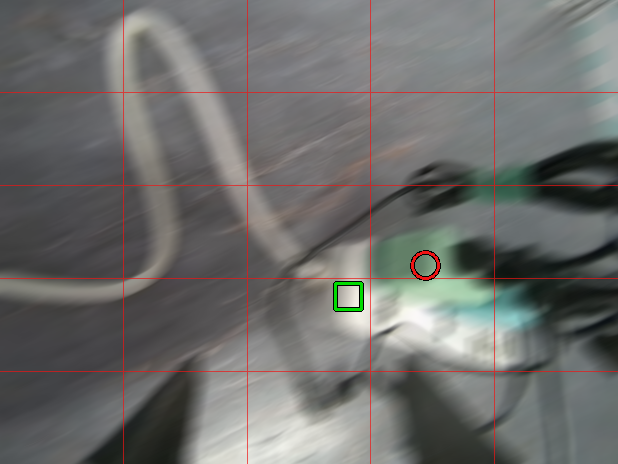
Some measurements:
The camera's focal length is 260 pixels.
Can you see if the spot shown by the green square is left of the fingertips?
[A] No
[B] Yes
A
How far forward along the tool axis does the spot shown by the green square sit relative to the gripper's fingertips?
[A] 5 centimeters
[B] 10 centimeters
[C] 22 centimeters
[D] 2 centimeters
A
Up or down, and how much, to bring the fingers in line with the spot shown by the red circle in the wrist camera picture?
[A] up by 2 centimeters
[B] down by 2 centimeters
A
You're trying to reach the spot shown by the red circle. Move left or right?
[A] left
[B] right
B
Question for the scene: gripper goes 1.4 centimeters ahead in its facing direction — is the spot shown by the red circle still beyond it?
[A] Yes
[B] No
A
